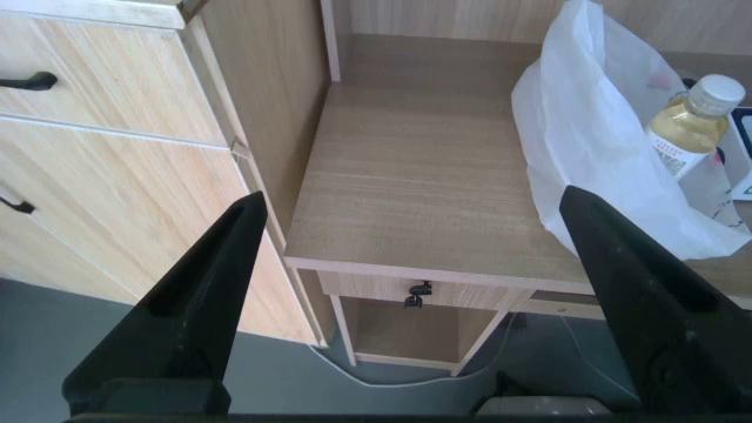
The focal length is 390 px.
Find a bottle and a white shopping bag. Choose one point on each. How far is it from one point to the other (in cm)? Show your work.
Bottle: at (687, 127), depth ≈ 37.6 cm
White shopping bag: at (591, 93), depth ≈ 41.3 cm
Gap in the image plane ≈ 8.6 cm
Depth gap = 41.3 − 37.6 = 3.7 cm
Straight-line distance = √(gap in the image plane² + depth gap²) = √(8.6² + 3.7²) = 9.4 cm
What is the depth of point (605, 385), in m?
1.017
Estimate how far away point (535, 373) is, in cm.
103.5
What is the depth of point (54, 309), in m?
1.159
